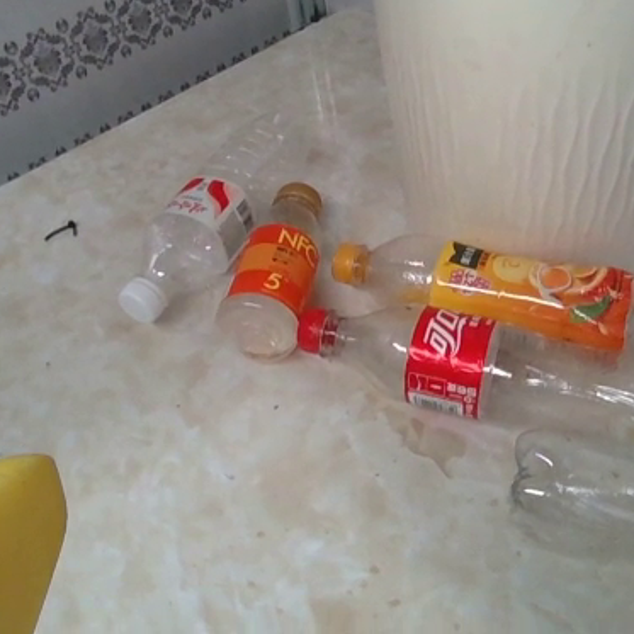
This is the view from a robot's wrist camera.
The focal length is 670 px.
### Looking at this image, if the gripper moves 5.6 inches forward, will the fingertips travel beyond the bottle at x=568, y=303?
no

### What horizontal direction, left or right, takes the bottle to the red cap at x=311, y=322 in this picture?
left

